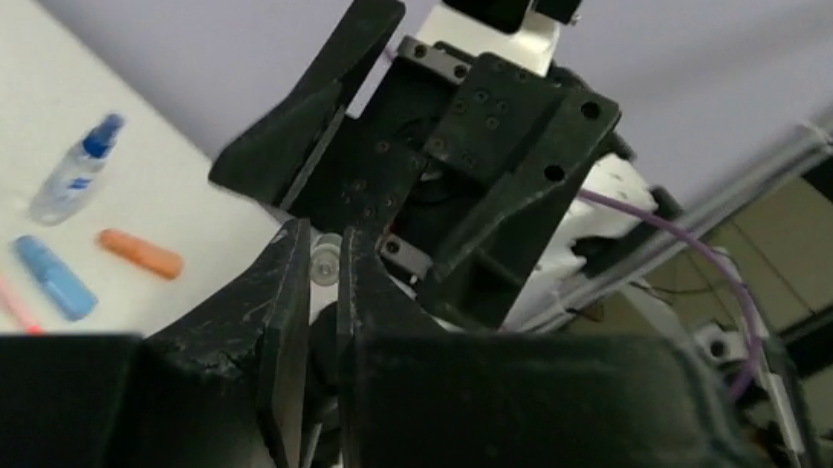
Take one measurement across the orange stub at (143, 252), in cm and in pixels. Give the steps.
True size ≈ 8.5 cm
Edges: (100, 233), (181, 270)
Size in the image = √((181 - 100)² + (270 - 233)²) = 89 px
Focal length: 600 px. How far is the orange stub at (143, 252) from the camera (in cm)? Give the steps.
Depth = focal length · true size / size in the image = 600 · 8.5 / 89 = 57.3 cm
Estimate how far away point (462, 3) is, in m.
0.269
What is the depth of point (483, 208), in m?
0.192
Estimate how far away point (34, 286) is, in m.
0.486
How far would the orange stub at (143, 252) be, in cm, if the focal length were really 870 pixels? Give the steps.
Depth = focal length · true size / size in the image = 870 · 8.5 / 89 = 83.1 cm
